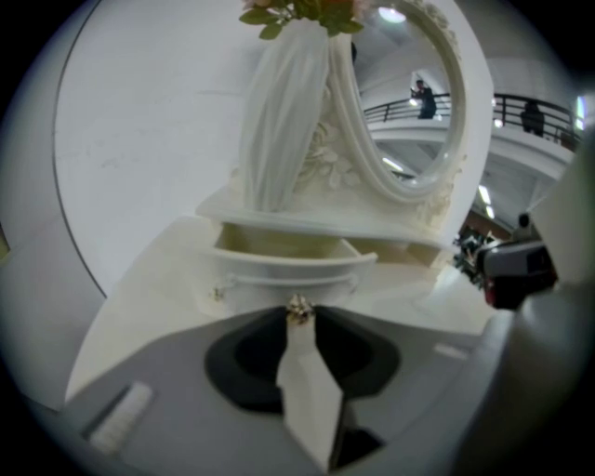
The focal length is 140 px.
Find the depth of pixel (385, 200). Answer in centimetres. 29.9 cm
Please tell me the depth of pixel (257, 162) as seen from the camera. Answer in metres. 0.108 m
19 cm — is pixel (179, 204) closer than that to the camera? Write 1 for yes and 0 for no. 0
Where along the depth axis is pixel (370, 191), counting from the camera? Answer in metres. 0.281 m
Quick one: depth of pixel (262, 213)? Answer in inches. 5.3 in
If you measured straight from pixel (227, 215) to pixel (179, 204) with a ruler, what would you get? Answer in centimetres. 22.2 cm
